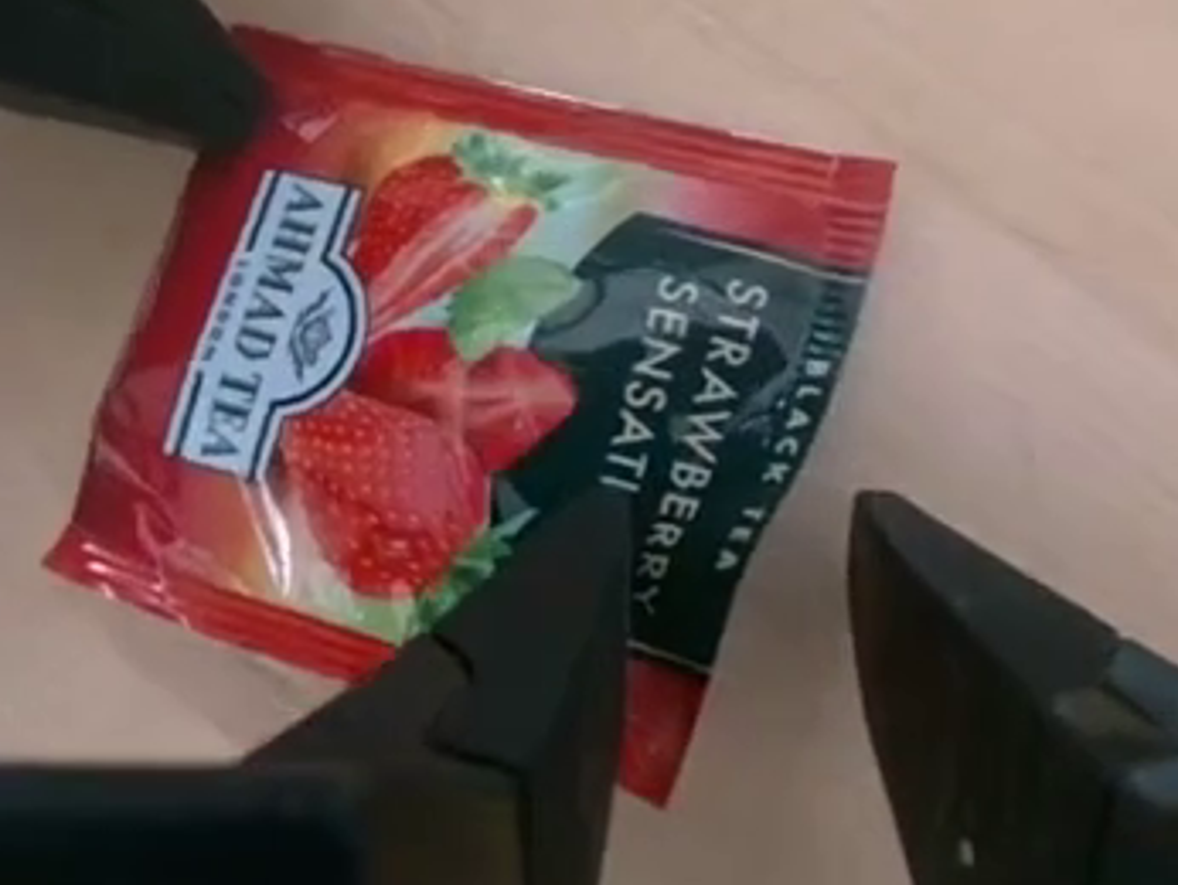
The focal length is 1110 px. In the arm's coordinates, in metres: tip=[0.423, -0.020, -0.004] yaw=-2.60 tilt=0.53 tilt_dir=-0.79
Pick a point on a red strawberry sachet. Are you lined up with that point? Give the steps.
Red strawberry sachet: pixel (505, 291)
Spot straight below the gripper: (750, 559)
Error right in the image ≈ -0.025 m
Error up in the image ≈ 0.027 m
Image right, in the arm's axes = (cos(yaw), sin(yaw)) = (cos(-2.60), sin(-2.60)) = (-0.857, -0.516)
Image up, in the arm's axes = (-sin(yaw), cos(yaw)) = (0.516, -0.857)
Move = error right * image right + error up * image up = -0.025 * (-0.857, -0.516) + 0.027 * (0.516, -0.857) = (0.035, -0.010) m
Goal = tip + move = (0.423, -0.020) + (0.035, -0.010) = (0.458, -0.030) m
Length of the move = sqrt(0.035^2 + (-0.010)^2) = 0.036 m
Lined up (within 0.02 m)? 0.036 >= 0.02, so no
